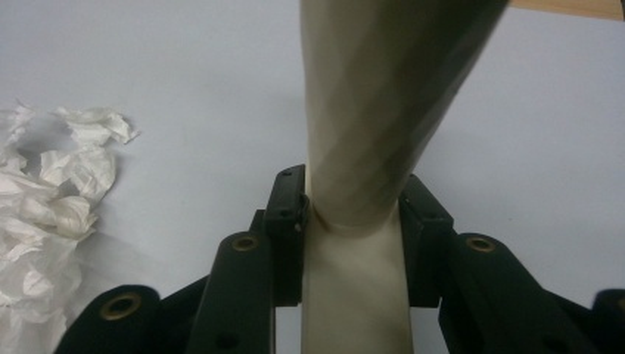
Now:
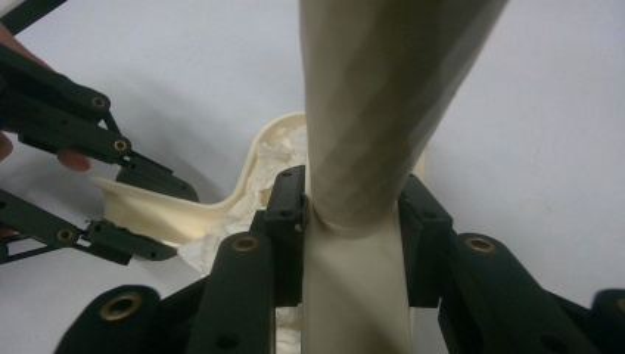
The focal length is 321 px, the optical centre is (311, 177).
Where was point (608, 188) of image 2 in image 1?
[153, 158]
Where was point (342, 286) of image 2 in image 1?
moved
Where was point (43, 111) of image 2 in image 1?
moved
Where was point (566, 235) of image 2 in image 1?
[104, 207]
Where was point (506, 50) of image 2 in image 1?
[116, 51]
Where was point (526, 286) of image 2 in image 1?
on the gripper
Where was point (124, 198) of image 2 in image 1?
moved
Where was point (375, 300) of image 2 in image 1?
moved
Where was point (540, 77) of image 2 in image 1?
[136, 71]
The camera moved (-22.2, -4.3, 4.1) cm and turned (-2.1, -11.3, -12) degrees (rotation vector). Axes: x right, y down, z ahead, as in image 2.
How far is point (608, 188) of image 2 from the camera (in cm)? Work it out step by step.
Same point in image 1: (153, 158)
Lens distortion: small
With the camera's turn undone = (153, 158) rotated by (2.1, 11.3, 12) degrees = (233, 124)
Disparity in x = 233 − 608 = -375 px
Pixels from centre = 233 − 311 = -78 px
Depth = (focal length × move right − pixels from centre × move ahead) / disparity = (321 × (-22.2) − (-78) × 4.1) / (-375) = (-7126.2 − (-319.8)) / (-375) = -6806.4 / (-375) = 18.2 cm
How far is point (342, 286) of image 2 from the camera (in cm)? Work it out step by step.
Same point in image 1: it moved, so can't triangulate
Depth ≈ 7.8 cm
